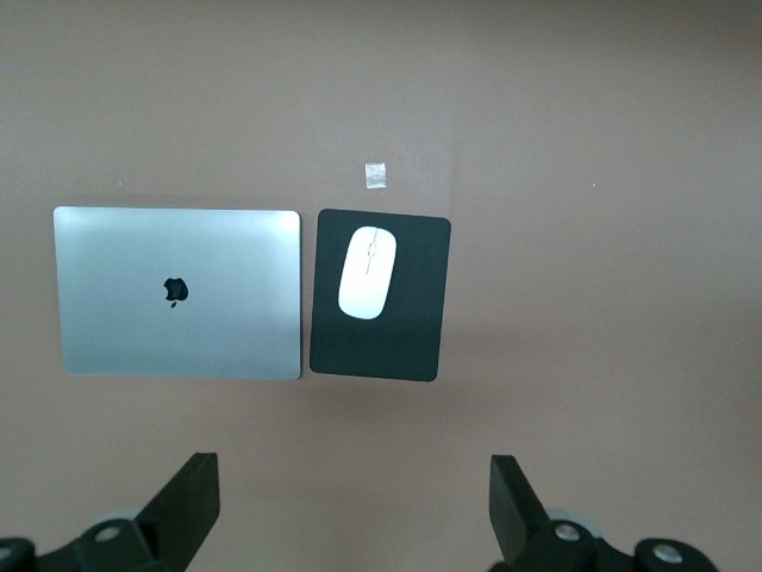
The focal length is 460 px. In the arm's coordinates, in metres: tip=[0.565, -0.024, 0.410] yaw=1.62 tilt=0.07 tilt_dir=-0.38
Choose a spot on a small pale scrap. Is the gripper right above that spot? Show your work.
Small pale scrap: at (374, 169)
Going straight down, the gripper lands at: (385, 291)
Error right in the image ≈ -0.011 m
Error up in the image ≈ 0.149 m
Image right, in the arm's axes = (cos(yaw), sin(yaw)) = (cos(1.62), sin(1.62)) = (-0.049, 0.999)
Image up, in the arm's axes = (-sin(yaw), cos(yaw)) = (-0.999, -0.049)
Move = error right × image right + error up × image up = -0.011 × (-0.049, 0.999) + 0.149 × (-0.999, -0.049) = (-0.148, -0.018) m
Target = tip + move = (0.565, -0.024) + (-0.148, -0.018) = (0.417, -0.042) m
Distance to move = √((-0.148)² + (-0.018)²) = 0.149 m
Lined up (within 0.02 m)? 0.149 ≥ 0.02, so no
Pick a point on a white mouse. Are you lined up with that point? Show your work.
White mouse: at (369, 265)
Going straight down, the gripper lands at: (385, 291)
Error right in the image ≈ -0.019 m
Error up in the image ≈ 0.033 m
Image right, in the arm's axes = (cos(yaw), sin(yaw)) = (cos(1.62), sin(1.62)) = (-0.049, 0.999)
Image up, in the arm's axes = (-sin(yaw), cos(yaw)) = (-0.999, -0.049)
Move = error right × image right + error up × image up = -0.019 × (-0.049, 0.999) + 0.033 × (-0.999, -0.049) = (-0.032, -0.021) m
Target = tip + move = (0.565, -0.024) + (-0.032, -0.021) = (0.533, -0.045) m
Distance to move = √((-0.032)² + (-0.021)²) = 0.038 m
Lined up (within 0.02 m)? 0.038 ≥ 0.02, so no
